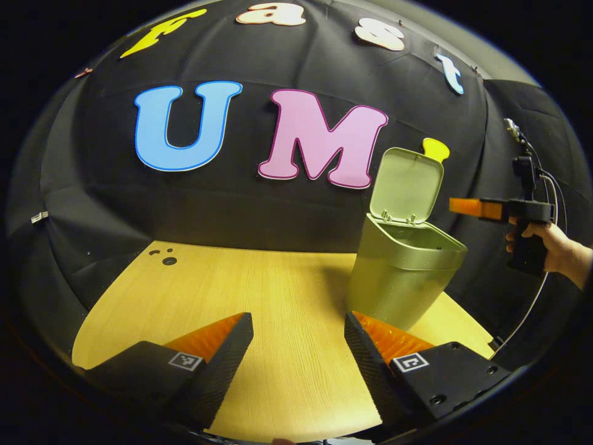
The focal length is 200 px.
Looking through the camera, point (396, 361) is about 6 cm away.
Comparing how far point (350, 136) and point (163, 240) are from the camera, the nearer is point (350, 136).
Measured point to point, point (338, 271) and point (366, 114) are 59 cm apart.
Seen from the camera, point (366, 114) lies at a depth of 47 cm.
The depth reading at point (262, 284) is 55 cm.
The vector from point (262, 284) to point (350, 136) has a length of 55 cm.
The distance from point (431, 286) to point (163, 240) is 86 cm.
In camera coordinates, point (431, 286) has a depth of 32 cm.
